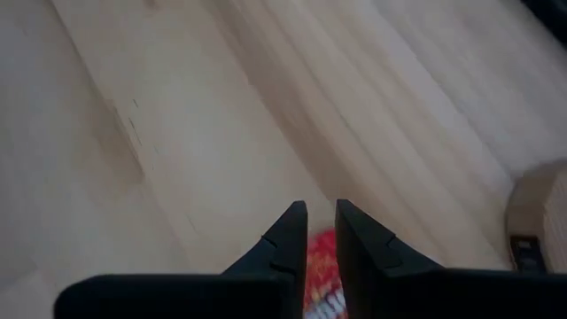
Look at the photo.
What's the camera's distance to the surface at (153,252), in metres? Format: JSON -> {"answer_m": 0.212}
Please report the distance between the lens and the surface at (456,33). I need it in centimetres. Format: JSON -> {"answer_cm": 27.1}
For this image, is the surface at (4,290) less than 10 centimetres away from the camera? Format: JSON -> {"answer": false}
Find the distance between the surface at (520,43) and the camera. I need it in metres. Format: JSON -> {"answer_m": 0.272}
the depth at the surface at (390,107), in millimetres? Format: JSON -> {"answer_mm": 249}
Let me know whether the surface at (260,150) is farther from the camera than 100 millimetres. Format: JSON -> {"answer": true}
